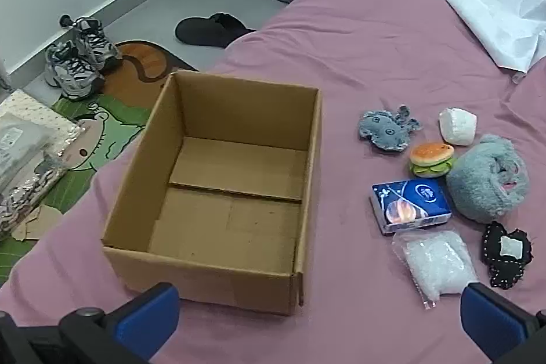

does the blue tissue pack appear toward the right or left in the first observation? right
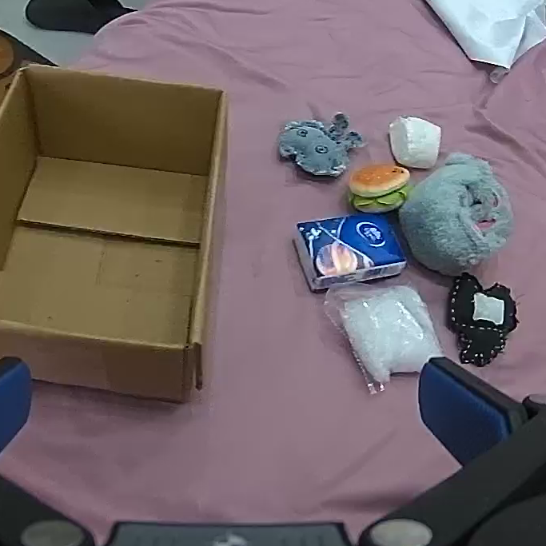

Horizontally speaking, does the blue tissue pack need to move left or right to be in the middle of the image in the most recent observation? left
